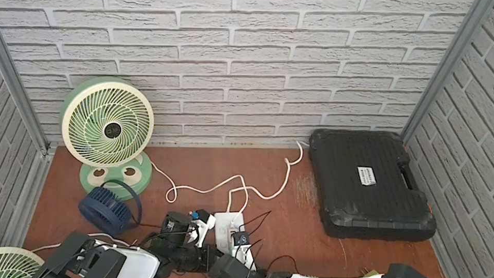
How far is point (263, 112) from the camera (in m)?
1.17
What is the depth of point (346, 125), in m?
1.19
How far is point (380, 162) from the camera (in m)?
1.09
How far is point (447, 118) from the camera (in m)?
1.03
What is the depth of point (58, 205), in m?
1.08
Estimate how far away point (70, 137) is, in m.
0.91
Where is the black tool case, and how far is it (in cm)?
(368, 188), 103.7 cm
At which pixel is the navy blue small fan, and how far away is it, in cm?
(105, 211), 92.3 cm
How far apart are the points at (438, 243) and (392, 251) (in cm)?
17.9
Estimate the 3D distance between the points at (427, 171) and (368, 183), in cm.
23.0
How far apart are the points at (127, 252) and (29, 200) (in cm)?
65.2
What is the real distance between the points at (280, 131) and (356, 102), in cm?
24.4
